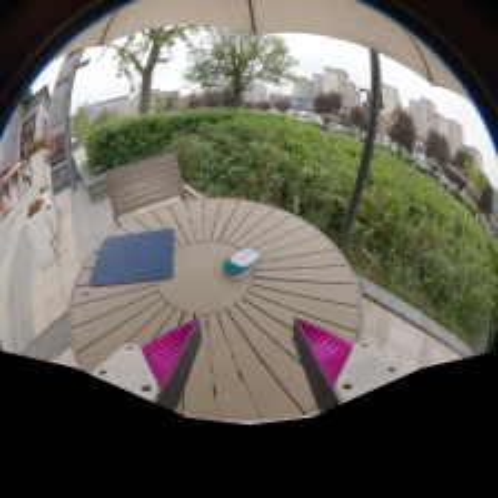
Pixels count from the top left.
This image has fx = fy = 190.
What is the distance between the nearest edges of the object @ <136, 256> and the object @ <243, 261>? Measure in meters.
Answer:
about 0.127 meters
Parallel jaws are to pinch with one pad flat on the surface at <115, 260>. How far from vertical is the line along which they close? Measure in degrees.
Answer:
about 2°
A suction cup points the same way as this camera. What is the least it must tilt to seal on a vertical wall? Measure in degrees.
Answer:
about 41°
